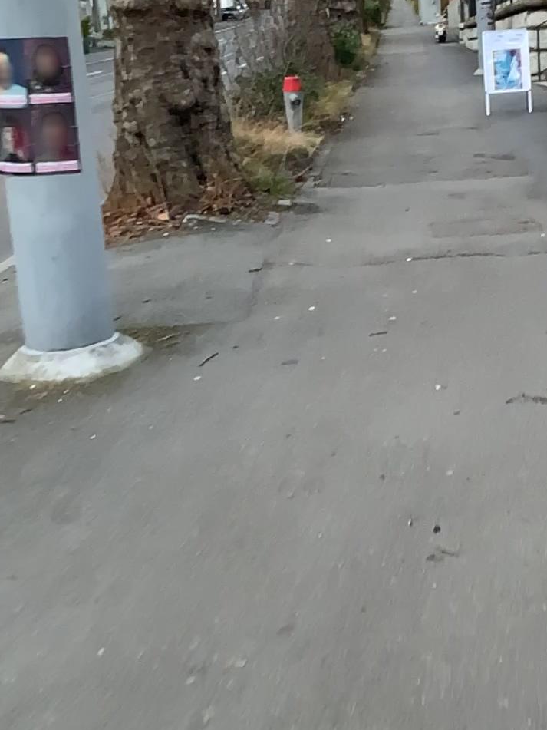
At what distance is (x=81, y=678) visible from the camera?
10.1 feet

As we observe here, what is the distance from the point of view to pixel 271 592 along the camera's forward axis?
3371mm

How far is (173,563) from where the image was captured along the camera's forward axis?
3.62 m

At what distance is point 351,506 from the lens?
3860 millimetres

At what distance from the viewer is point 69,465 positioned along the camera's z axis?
451cm

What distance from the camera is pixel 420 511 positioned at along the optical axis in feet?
12.3

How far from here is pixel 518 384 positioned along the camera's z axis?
15.7 ft
